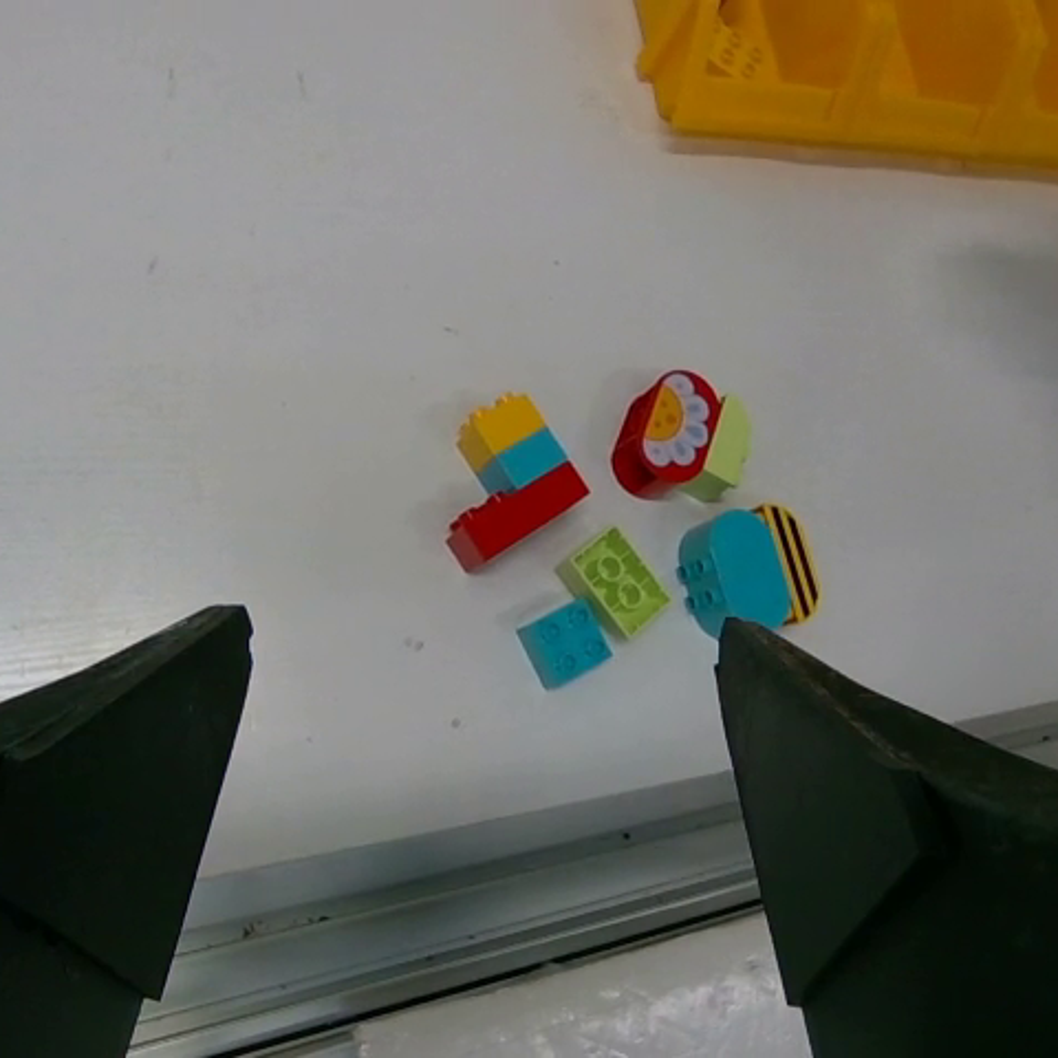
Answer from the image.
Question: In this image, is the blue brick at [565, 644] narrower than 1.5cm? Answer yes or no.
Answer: No.

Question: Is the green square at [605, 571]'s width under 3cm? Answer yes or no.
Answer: No.

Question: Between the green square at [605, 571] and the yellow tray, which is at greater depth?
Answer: The yellow tray.

